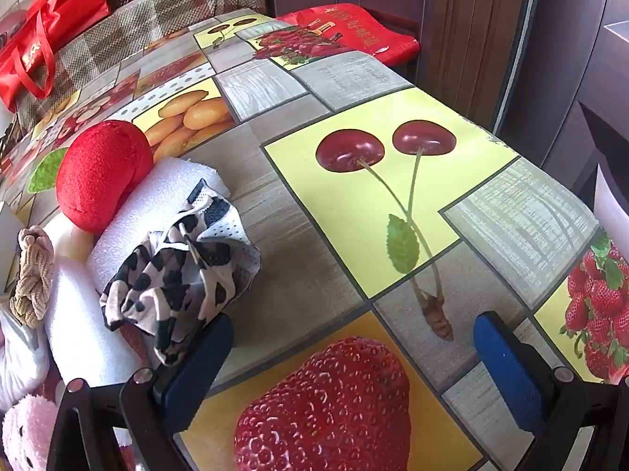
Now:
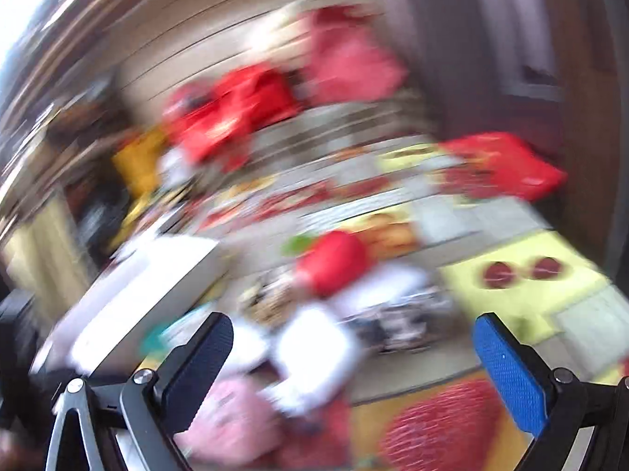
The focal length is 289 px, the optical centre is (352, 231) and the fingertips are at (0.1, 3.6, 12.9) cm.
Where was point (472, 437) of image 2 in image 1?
[378, 435]
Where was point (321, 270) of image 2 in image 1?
[73, 198]
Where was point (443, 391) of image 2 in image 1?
[305, 364]
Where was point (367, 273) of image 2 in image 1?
[144, 183]
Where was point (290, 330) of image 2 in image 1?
[49, 315]
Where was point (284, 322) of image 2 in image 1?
[48, 306]
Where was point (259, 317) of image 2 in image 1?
[17, 313]
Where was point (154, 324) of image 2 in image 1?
out of view
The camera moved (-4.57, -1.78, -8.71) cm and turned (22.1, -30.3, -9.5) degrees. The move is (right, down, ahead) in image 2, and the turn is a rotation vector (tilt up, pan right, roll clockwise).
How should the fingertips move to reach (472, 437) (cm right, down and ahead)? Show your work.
Same point in image 1: (378, 435)
Lens distortion: large, but it mostly cancels out here
Corrected for the turn = (378, 435) rotated by (-22.1, 30.3, 9.5) degrees = (549, 809)
Shift in y = 809 - 437 = 372 px
Pixels from centre = 809 - 231 = 578 px
Depth = (focal length * move down - pixels from centre * move ahead) / shift = (289 * (-1.78) - 578 * (-8.71)) / 372 = (-514.42 - (-5034.38)) / 372 = 4519.96 / 372 = 12.2 cm
Right of the camera ~ 6.8 cm
Down from the camera ~ 11.8 cm
Offset = (right, down, depth) - fingertips = (6.8, 11.8, 12.2) - (0.1, 3.6, 12.9) = (6.7, 8.2, -0.7) cm
Between the fingers? no
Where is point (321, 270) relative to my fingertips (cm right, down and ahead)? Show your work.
Same point in image 1: (73, 198)
Lens distortion: too large to triangulate
Depth by eye ~ 23.6 cm
Right of the camera = (x - centre x) * depth / focal length = (321 - 352) * 23.6 / 289 = -2.5 cm
Down from the camera = (y - centre y) * depth / focal length = (270 - 231) * 23.6 / 289 = 3.2 cm
Offset = (right, down, depth) - fingertips = (-2.5, 3.2, 23.6) - (0.1, 3.6, 12.9) = (-2.6, -0.4, 10.7) cm
Between the fingers? no
